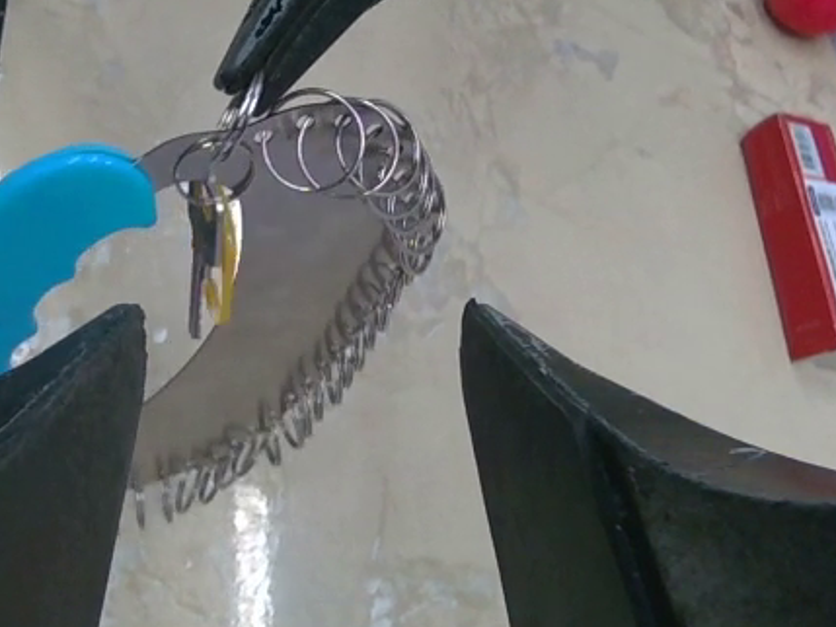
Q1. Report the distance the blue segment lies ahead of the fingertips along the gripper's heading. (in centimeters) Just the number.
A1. 2.0

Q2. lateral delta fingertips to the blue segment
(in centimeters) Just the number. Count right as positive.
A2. -5.9

